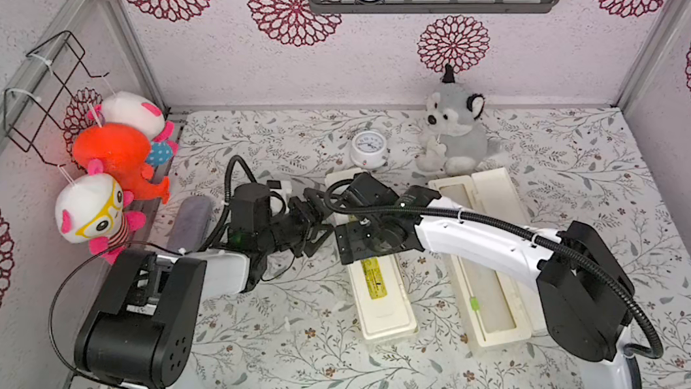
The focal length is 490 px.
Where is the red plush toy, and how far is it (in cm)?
(121, 150), 89.0 cm
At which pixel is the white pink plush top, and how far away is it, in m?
(134, 110), 0.965 m
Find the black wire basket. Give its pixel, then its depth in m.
(46, 72), 0.794 m
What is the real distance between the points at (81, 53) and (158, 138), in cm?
22.4
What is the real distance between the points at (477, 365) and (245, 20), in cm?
84.5
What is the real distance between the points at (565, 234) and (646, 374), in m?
0.49
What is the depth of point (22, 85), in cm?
75.5
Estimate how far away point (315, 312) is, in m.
0.90
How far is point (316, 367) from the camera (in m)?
0.84
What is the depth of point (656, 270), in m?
0.96
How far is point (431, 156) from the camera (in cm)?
107.1
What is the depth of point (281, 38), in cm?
113.0
